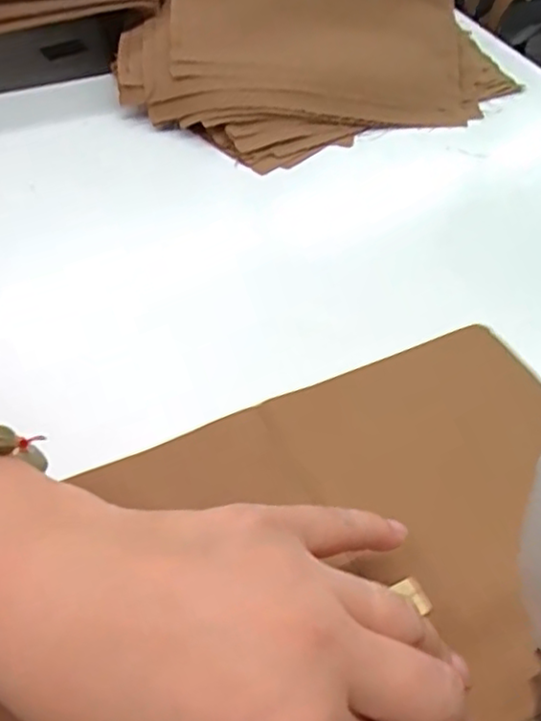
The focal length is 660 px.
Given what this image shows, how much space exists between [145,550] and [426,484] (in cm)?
15.2

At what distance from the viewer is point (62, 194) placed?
45.5 cm

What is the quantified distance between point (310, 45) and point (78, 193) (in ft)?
0.612

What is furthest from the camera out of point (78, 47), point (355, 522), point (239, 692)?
point (78, 47)

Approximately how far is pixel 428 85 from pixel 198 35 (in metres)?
0.163

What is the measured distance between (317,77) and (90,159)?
16.1cm

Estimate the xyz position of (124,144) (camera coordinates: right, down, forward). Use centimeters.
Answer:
(-9.8, -14.5, 44.3)

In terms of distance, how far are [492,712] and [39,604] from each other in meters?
0.162

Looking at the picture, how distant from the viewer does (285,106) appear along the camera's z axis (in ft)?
1.443

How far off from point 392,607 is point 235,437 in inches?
4.56

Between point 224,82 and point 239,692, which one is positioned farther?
point 224,82

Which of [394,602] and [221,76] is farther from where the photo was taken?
[221,76]

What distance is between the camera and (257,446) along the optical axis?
0.299 m

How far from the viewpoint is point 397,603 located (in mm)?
207

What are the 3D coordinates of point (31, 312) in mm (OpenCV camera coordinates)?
(-189, -38, 517)

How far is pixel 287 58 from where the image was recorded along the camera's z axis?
443 mm

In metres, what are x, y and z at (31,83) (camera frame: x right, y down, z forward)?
(-0.170, -0.196, 0.466)

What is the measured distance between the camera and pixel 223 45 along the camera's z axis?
442 millimetres

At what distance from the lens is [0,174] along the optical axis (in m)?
0.429

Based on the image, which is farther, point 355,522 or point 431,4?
point 431,4

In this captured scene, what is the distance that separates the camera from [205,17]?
0.452 metres

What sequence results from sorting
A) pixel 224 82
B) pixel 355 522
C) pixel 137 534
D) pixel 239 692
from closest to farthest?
pixel 239 692, pixel 137 534, pixel 355 522, pixel 224 82

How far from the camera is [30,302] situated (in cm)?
51.2
